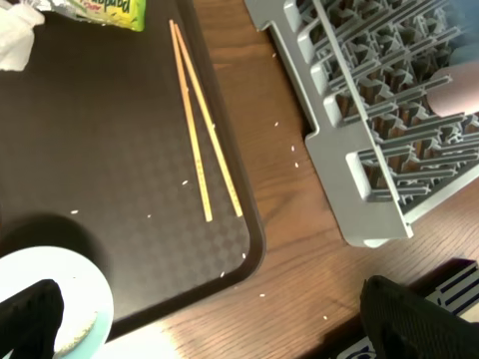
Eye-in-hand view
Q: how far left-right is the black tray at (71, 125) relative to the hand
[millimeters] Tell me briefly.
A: Roughly 147 millimetres left for the black tray.
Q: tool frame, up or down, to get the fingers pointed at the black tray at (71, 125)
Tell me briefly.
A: Go down.
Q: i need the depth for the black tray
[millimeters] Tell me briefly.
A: 338 millimetres from the camera.
